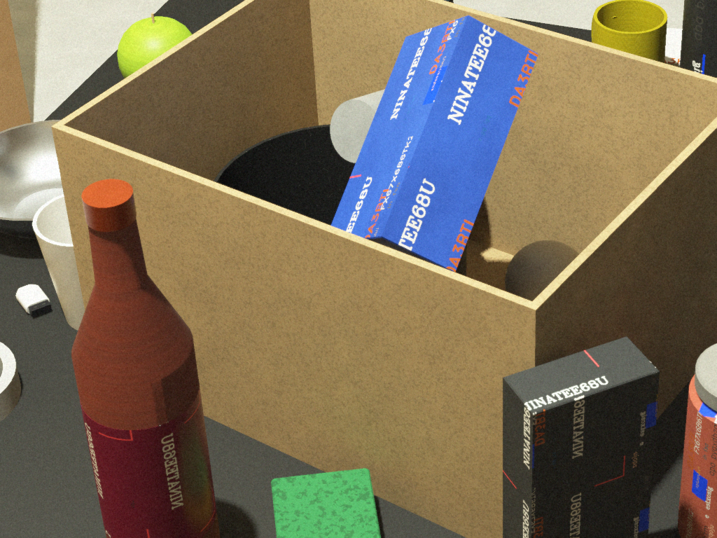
Would you say the plug seen at (33,300) or the box seen at (436,140) is farther from the camera?
The plug is the farther one.

Using depth, how far is the bottle seen at (139,387) from the surface at (492,517)?
Approximately 0.266 meters.

From where this photo was taken, how far away is the bottle seen at (139,387)?
Depth: 1.044 meters.

depth of the surface at (695,270)
Somewhere near 1.236 meters.

What's the camera-distance offset of the surface at (223,393) beyond the surface at (383,247)?
Looks like 0.183 meters.

How much larger is the depth of the surface at (496,187) than that of the surface at (492,517)?
About 0.255 meters further away.

Checking: how far is the surface at (403,442) from my camera right now?
That's 1.170 meters.

Can you tell if the surface at (126,457) is more than 1.9 meters away from the camera? Reply YES or NO.
NO.

